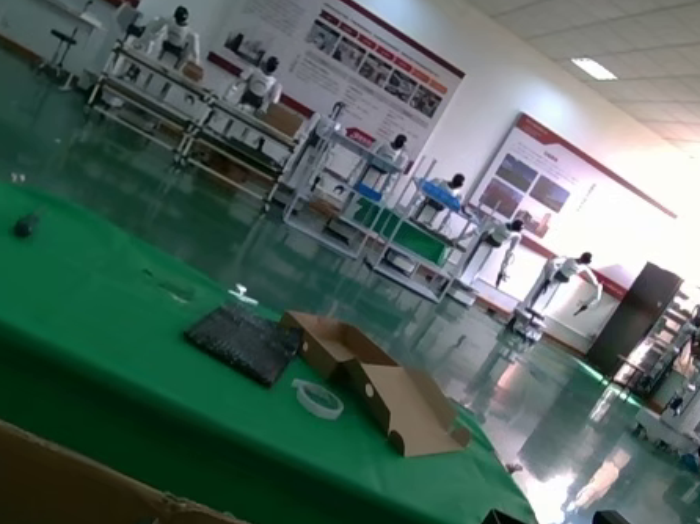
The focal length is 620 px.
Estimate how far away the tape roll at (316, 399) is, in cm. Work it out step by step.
Actual span ≈ 8.5 cm
Edge pixels: (297, 391), (341, 412)
Apparent span = sqrt((341 - 297)^2 + (412 - 391)^2) = 49 px
Distance from the camera = focal length * actual span / apparent span = 620 * 8.5 / 49 = 107.6 cm
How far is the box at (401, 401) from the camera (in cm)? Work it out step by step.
Actual span ≈ 40.9 cm
Edge pixels: (314, 316), (452, 451)
Apparent span = sqrt((452 - 314)^2 + (451 - 316)^2) = 193 px
Distance from the camera = focal length * actual span / apparent span = 620 * 40.9 / 193 = 131.4 cm
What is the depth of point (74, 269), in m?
1.028
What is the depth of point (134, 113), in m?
6.780
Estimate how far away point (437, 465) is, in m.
1.100
